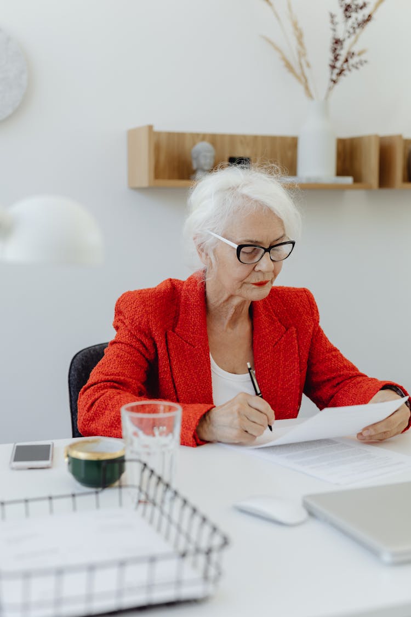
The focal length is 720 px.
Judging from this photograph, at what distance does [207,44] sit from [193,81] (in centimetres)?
16

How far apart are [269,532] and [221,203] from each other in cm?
103

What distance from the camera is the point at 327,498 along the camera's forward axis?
44.6 inches

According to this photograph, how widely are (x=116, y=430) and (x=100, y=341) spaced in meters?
1.33

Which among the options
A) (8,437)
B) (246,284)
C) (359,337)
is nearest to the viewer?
(246,284)

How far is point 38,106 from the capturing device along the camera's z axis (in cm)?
264

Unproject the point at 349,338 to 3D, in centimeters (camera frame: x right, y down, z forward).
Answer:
(65, 14, 325)

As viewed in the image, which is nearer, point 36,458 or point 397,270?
point 36,458

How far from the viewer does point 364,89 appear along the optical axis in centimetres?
316

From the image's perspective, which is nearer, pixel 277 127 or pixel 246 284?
pixel 246 284

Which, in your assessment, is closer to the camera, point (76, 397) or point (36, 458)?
point (36, 458)

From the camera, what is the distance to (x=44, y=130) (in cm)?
266

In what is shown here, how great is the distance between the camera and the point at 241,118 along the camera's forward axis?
2975 millimetres

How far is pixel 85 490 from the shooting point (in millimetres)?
1213

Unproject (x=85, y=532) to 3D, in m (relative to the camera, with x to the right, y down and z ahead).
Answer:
(-0.16, 0.30, 0.97)

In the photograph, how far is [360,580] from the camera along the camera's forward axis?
0.91 metres

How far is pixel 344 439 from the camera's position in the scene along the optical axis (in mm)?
1593

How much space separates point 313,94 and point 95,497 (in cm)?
233

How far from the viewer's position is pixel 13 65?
8.41 ft

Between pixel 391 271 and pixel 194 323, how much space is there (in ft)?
5.54

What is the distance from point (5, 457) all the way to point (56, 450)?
0.10 m

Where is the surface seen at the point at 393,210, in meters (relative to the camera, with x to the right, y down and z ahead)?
(0.85, -0.44, 3.28)

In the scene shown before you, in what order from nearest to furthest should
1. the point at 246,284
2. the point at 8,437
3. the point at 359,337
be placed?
1. the point at 246,284
2. the point at 8,437
3. the point at 359,337
